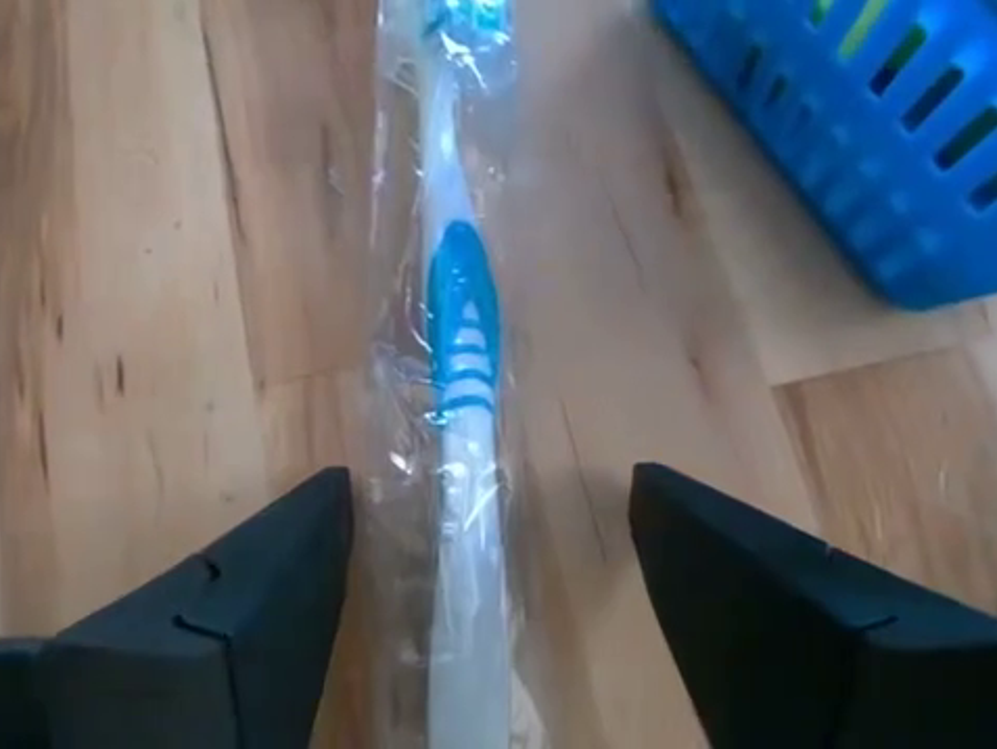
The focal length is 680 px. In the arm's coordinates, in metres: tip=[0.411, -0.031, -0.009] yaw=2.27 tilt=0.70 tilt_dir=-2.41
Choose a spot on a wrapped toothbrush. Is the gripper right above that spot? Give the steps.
Wrapped toothbrush: pixel (456, 415)
Going straight down, the gripper lands at: (502, 488)
Error right in the picture ≈ -0.007 m
Error up in the picture ≈ 0.009 m
Picture right, in the arm's axes = (cos(yaw), sin(yaw)) = (cos(2.27), sin(2.27)) = (-0.644, 0.765)
Picture up, in the arm's axes = (-sin(yaw), cos(yaw)) = (-0.765, -0.644)
Move = error right × picture right + error up × picture up = -0.007 × (-0.644, 0.765) + 0.009 × (-0.765, -0.644) = (-0.002, -0.011) m
New position = tip + move = (0.411, -0.031) + (-0.002, -0.011) = (0.409, -0.042) m
Distance to move = √((-0.002)² + (-0.011)²) = 0.011 m
Lined up (within 0.02 m)? 0.011 < 0.02, so yes
